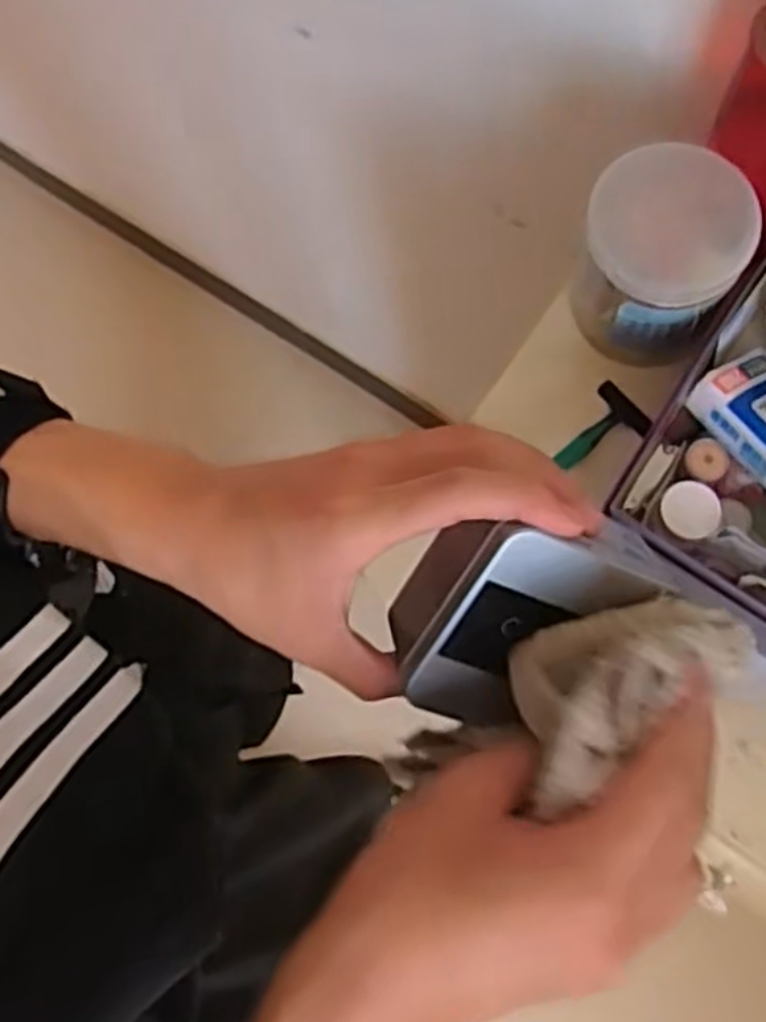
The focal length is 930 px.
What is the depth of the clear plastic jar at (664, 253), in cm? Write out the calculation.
Opposite edges: (661, 142), (661, 364)
Actual size ≈ 11.9 cm
Size in the image = 364 - 142 = 222 px
Distance = focal length × actual size / size in the image = 930 × 11.9 / 222 = 49.9 cm
